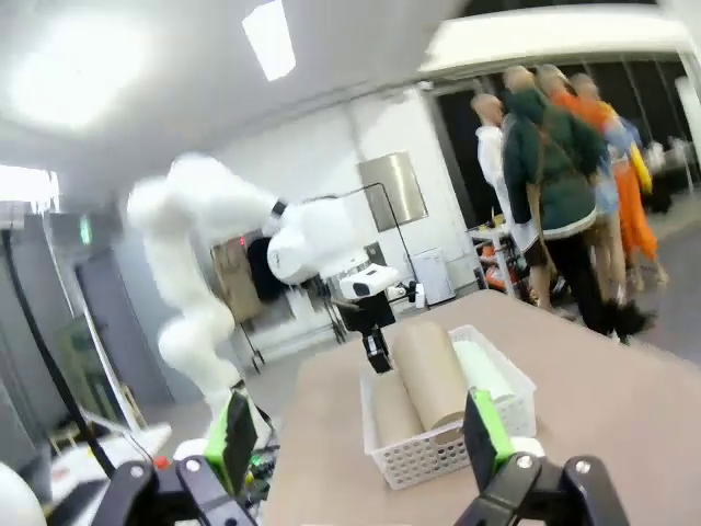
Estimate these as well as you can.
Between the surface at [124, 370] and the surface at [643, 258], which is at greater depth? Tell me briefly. Looks like the surface at [124, 370].
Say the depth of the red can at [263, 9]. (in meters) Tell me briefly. I can't spot any red can.
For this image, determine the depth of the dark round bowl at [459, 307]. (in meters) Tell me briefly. This photo doesn't show any dark round bowl.
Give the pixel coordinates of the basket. [439, 455]
